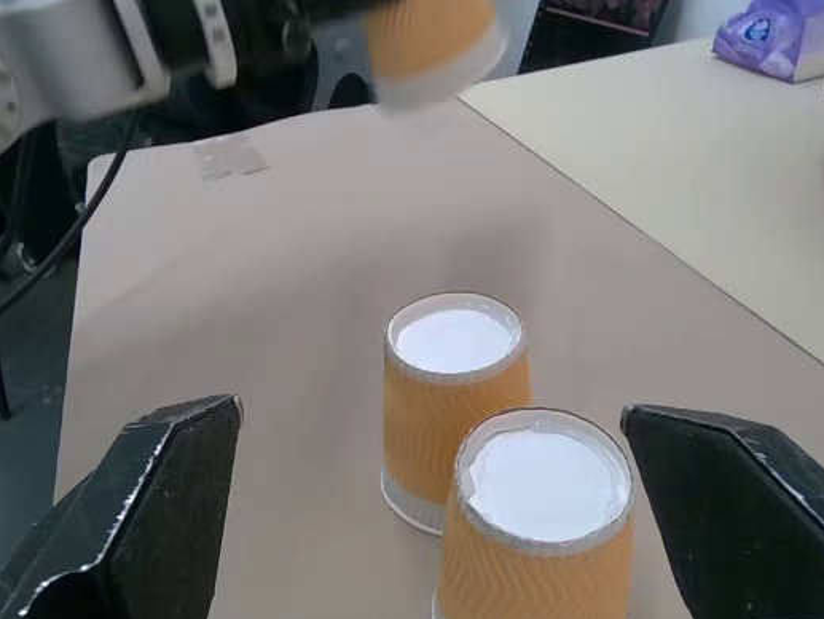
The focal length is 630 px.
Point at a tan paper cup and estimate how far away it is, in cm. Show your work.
Pixel: (541, 530)
Edges: (445, 535), (632, 553)
Apparent size = √((632 − 445)² + (553 − 535)²) = 188 px
Physical size ≈ 5.3 cm
Depth = focal length × physical size ÷ apparent size = 630 × 5.3 ÷ 188 = 17.8 cm
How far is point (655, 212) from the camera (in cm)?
46.1
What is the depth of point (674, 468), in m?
0.088
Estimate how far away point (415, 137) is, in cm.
61.7
